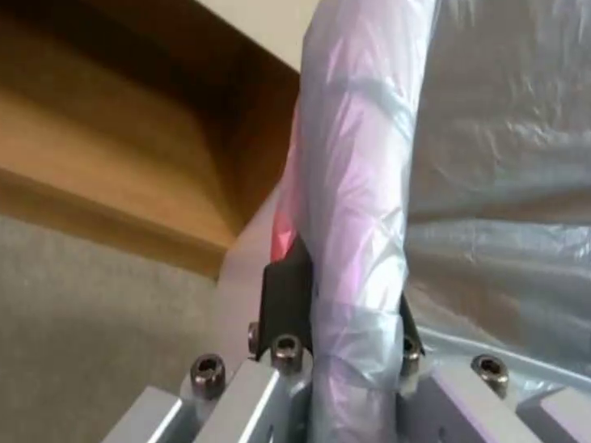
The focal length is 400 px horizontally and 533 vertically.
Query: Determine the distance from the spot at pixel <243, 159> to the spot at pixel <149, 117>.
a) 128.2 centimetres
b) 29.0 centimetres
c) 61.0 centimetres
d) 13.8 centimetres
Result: d)
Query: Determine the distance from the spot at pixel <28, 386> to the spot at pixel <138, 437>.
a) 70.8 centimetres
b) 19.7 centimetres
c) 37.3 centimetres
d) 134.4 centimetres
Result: c)
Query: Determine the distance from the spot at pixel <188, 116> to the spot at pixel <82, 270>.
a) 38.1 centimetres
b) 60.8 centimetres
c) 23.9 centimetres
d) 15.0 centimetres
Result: c)
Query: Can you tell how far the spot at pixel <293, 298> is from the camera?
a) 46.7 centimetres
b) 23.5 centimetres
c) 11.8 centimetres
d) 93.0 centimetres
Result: c)
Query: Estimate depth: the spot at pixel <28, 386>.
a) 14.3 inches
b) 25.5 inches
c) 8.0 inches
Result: a)
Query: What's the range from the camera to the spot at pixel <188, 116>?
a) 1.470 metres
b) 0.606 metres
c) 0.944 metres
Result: b)
